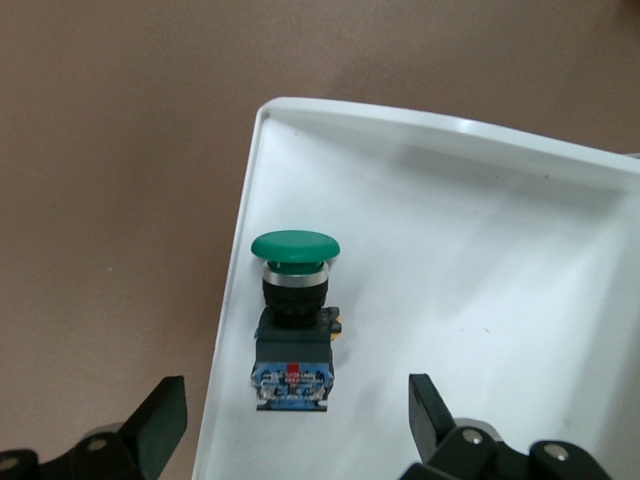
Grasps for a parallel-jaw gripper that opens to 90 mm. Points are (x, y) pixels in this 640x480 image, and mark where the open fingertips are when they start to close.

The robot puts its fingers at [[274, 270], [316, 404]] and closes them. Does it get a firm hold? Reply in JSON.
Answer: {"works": false, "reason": "finger_hits_object"}

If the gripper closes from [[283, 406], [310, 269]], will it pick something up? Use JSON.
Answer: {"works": false, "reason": "finger_hits_object"}

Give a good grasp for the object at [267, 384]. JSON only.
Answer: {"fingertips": [[220, 294], [377, 337]]}

